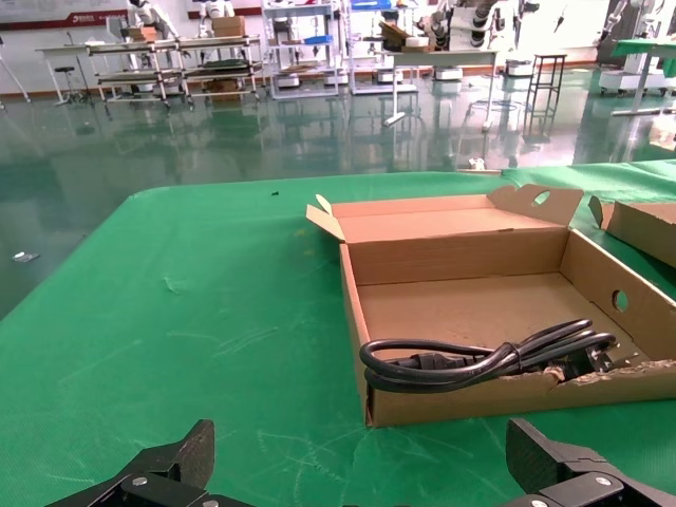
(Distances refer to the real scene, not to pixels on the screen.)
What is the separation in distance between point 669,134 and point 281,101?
3.665 metres

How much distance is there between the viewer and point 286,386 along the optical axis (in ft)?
1.100

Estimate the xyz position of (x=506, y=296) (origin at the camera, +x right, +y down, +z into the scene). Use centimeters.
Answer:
(17.8, 4.7, 43.0)

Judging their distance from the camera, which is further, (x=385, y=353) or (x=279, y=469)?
(x=385, y=353)

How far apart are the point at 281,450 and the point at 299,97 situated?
4974mm

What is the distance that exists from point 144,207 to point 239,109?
13.704 ft

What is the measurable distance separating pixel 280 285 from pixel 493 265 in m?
0.238

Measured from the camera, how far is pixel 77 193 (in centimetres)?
274.5

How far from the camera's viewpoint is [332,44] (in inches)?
180.31

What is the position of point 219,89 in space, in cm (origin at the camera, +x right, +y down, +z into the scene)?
(-139.4, -195.0, 496.0)

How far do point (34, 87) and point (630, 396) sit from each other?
6409mm

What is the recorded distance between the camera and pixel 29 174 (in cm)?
312.9

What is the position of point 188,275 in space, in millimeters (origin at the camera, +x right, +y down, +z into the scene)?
(-176, 28, 497)

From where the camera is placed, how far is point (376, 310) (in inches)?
16.47

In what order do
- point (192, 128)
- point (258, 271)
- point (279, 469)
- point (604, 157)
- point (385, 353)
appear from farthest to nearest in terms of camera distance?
point (192, 128) > point (604, 157) > point (258, 271) > point (385, 353) > point (279, 469)

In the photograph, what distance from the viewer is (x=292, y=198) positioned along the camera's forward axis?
69.5 centimetres

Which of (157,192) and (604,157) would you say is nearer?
(157,192)

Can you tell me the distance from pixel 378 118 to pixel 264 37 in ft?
6.101

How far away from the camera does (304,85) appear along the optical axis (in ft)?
16.568

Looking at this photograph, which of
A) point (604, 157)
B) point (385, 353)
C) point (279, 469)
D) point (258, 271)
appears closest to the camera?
point (279, 469)

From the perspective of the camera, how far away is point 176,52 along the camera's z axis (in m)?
4.659

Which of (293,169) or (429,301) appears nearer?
(429,301)

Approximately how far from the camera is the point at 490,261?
0.452m
